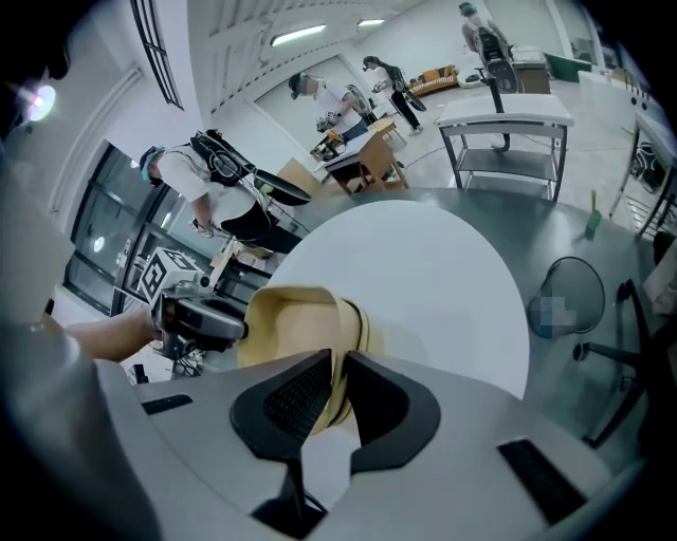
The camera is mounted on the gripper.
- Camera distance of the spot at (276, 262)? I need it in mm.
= 2326
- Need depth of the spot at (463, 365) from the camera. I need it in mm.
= 102
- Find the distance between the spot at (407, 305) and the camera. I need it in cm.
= 16.0
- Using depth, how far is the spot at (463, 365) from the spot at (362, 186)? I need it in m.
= 2.343
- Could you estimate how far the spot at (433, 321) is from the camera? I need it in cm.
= 13.7
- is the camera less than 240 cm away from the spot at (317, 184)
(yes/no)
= No
